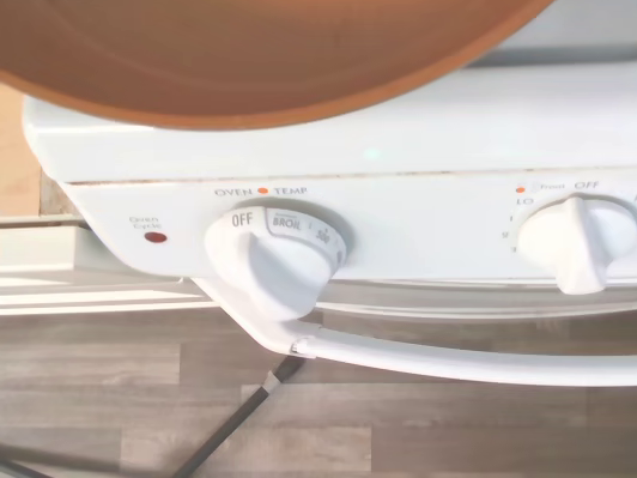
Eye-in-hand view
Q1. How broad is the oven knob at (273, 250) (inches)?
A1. I'd estimate 2.1 inches.

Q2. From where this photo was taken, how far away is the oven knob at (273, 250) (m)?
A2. The depth is 0.294 metres.

